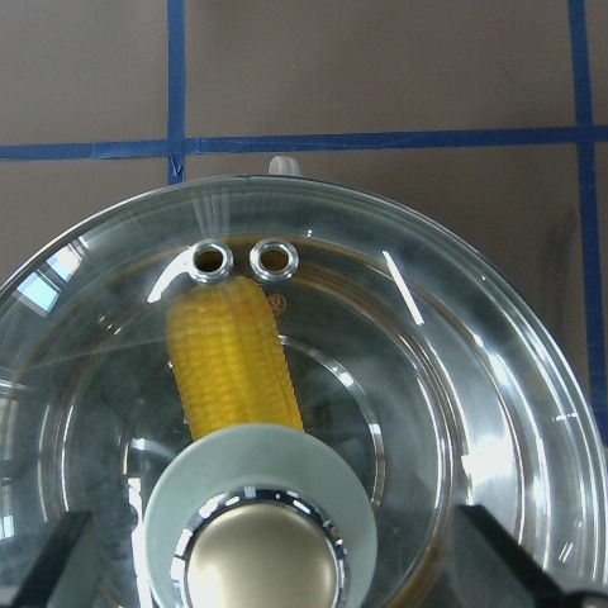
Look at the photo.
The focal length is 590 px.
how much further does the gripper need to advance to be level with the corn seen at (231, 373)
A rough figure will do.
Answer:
9 centimetres.
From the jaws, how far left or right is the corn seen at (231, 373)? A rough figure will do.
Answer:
Left: 1 centimetre.
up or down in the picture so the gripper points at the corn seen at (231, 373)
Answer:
Up.
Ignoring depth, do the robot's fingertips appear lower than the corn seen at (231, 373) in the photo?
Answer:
Yes.
